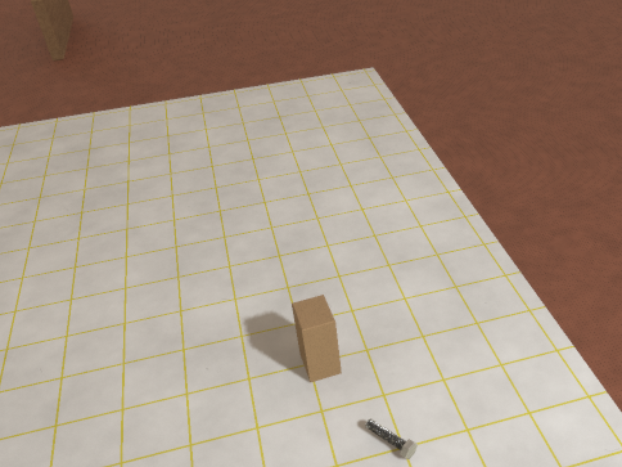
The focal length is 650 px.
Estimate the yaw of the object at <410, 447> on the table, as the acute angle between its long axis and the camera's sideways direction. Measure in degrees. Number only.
43
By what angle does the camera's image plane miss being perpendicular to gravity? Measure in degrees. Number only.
53
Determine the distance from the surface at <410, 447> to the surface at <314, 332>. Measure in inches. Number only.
4.3
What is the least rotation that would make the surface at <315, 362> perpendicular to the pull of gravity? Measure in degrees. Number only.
90
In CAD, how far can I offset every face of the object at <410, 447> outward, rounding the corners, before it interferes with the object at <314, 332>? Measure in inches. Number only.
2.2
